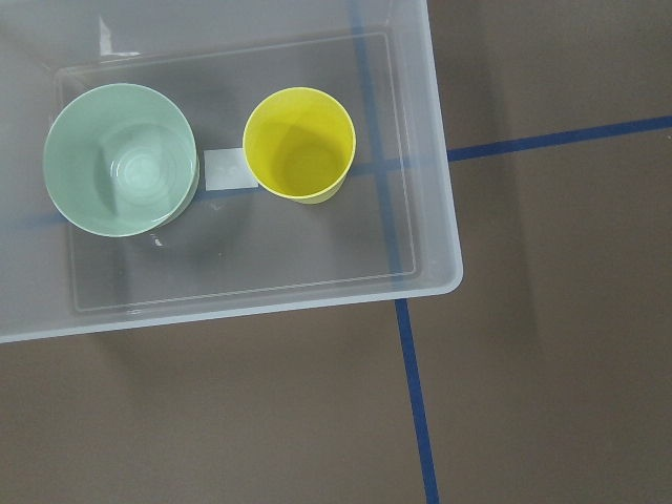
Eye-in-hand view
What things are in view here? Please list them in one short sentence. There is a translucent plastic bin holding a pale green container and a yellow cup, on a brown surface with blue lines.
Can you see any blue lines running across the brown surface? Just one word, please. Yes
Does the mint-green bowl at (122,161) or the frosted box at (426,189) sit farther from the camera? The mint-green bowl lies farther out.
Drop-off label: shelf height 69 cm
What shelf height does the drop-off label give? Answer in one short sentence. The label gives a shelf height of 69 cm.
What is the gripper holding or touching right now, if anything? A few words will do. Nothing that can be seen
